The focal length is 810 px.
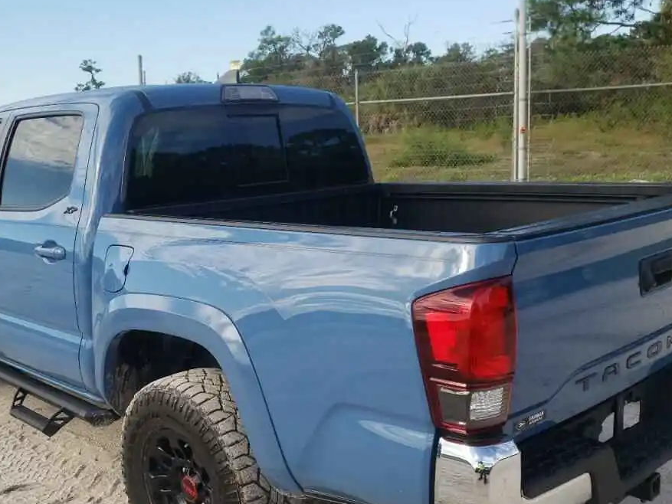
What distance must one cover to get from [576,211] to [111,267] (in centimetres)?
209

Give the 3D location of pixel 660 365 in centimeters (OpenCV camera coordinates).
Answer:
(117, 41, 296)

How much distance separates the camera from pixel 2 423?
15.7 feet

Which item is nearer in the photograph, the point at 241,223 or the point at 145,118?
the point at 241,223

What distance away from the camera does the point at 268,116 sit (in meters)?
4.04

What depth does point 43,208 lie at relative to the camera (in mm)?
3637

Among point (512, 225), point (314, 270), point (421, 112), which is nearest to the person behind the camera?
point (314, 270)

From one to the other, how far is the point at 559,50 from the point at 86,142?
17766 millimetres

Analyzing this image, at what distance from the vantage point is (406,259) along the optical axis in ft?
7.33

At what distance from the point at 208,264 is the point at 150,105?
109 centimetres

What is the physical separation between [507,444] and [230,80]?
3.26 metres

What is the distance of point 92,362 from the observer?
3368mm

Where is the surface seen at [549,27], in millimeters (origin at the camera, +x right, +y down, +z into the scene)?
(5179, -5456, 20139)

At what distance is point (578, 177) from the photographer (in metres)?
14.6

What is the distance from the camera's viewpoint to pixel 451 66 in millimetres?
15910

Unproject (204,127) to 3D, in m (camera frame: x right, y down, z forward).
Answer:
(-0.61, -0.58, 3.75)

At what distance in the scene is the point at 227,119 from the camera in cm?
385

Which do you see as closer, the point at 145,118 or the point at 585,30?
the point at 145,118

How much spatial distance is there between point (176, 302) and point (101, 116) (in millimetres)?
1067

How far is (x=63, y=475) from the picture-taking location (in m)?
4.04

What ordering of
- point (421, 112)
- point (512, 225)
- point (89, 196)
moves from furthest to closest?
point (421, 112)
point (512, 225)
point (89, 196)

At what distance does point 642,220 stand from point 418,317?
899mm

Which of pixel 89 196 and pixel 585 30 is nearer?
pixel 89 196
